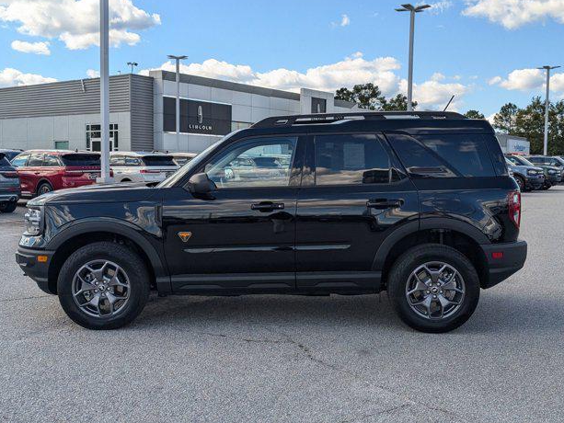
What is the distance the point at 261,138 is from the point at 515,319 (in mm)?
2913

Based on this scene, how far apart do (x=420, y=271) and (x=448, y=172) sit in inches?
35.7

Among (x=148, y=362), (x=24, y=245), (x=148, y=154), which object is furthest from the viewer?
(x=148, y=154)

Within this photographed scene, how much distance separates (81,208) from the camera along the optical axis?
206 inches

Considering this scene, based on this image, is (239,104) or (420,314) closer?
(420,314)

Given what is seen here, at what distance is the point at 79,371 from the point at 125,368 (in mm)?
314

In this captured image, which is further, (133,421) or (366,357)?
(366,357)

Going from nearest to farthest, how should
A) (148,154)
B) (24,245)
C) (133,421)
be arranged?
(133,421)
(24,245)
(148,154)

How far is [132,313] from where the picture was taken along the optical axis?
5.24m

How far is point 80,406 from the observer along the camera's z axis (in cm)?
367

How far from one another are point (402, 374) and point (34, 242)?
3323 millimetres

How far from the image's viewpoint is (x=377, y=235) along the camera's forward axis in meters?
5.18

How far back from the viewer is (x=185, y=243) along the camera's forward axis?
17.0 ft

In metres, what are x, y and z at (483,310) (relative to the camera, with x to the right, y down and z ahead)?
(2.00, 0.98, 6.02)

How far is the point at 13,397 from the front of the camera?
379 cm

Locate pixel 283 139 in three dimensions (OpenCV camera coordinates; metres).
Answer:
(0.02, -0.64, 5.35)

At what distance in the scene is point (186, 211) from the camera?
16.9 ft

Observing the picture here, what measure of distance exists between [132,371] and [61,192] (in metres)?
1.99

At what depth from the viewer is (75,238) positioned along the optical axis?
533cm

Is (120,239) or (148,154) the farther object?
(148,154)

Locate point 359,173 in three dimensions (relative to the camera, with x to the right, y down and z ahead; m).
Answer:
(0.67, -0.33, 5.28)

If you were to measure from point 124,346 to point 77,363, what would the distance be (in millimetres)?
485

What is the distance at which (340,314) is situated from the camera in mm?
5842
